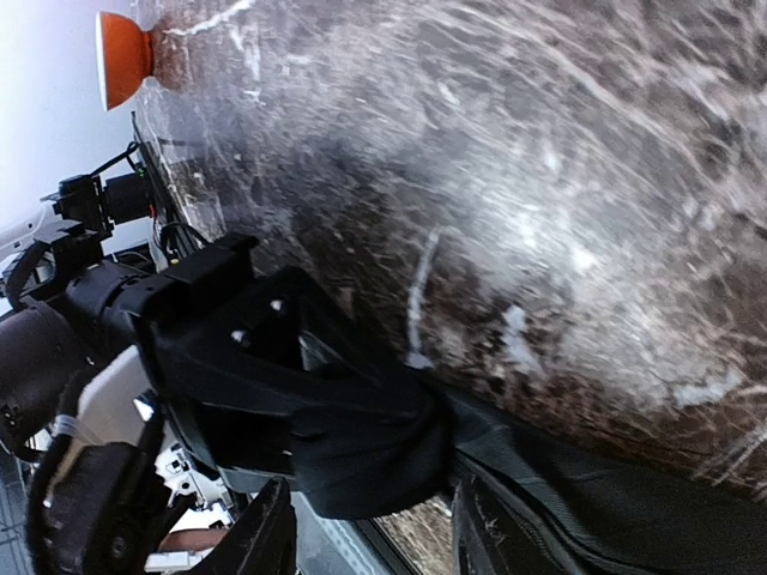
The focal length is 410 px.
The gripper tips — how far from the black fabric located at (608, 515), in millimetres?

approx. 61 mm

